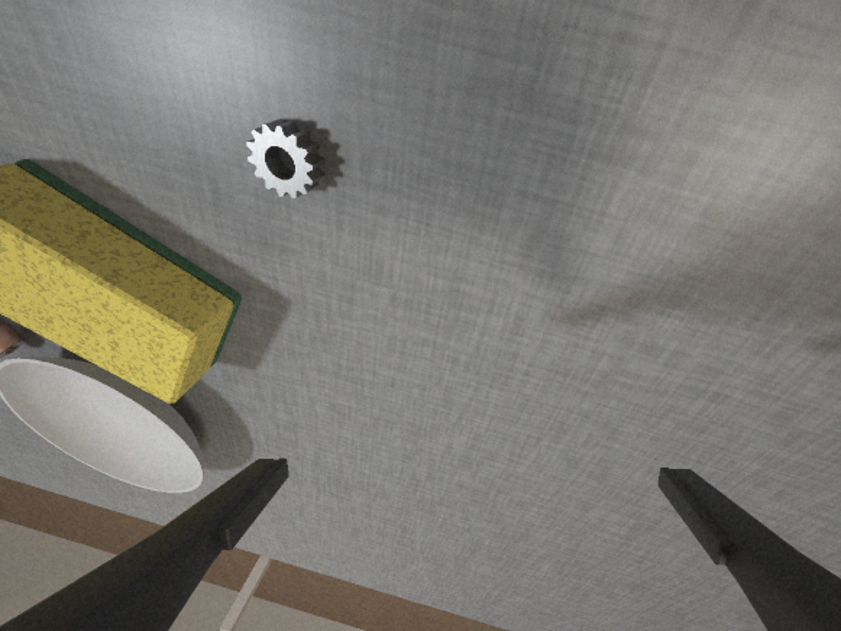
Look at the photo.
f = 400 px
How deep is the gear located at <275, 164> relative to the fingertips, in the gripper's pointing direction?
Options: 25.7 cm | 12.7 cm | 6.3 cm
6.3 cm
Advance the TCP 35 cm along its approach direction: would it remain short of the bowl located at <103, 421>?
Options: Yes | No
No
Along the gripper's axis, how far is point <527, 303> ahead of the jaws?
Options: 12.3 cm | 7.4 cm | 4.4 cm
7.4 cm
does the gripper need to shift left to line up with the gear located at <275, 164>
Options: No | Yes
Yes
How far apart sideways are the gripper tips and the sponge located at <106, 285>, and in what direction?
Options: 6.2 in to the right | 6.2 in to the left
6.2 in to the left
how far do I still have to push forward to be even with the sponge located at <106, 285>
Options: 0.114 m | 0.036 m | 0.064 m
0.064 m
